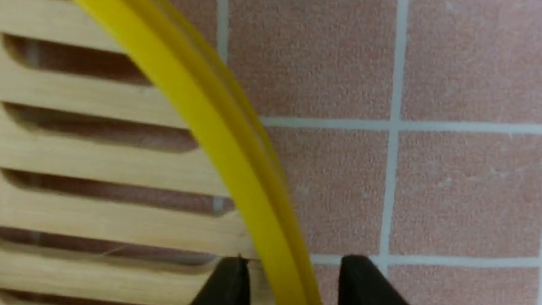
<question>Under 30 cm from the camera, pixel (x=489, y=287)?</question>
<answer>yes</answer>
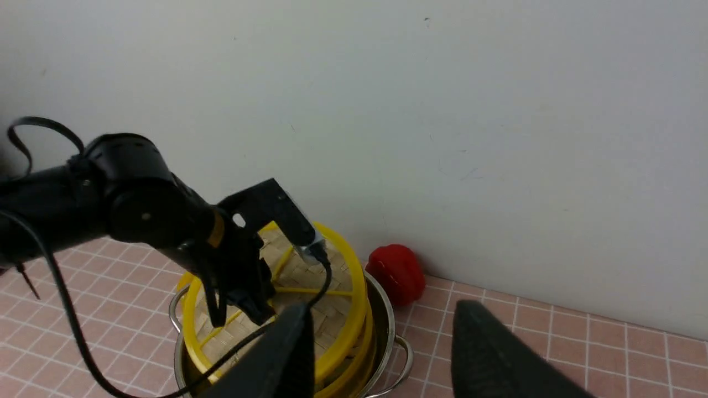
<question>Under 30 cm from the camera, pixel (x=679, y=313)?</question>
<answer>no</answer>
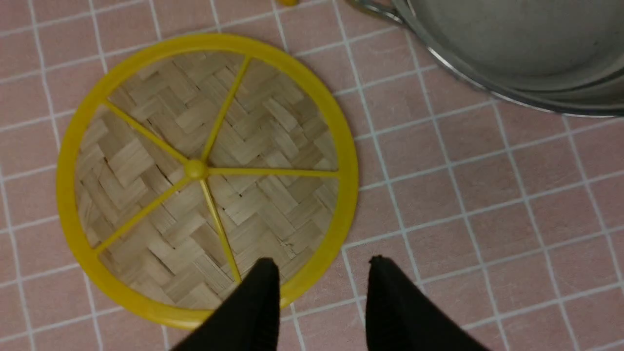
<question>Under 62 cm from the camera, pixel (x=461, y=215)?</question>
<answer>yes</answer>
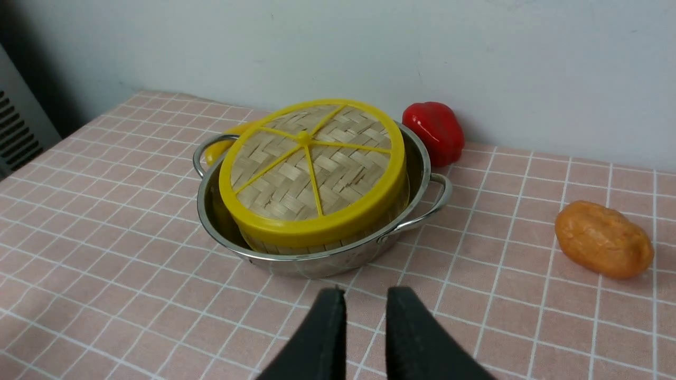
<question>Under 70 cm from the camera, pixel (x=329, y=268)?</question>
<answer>yes</answer>
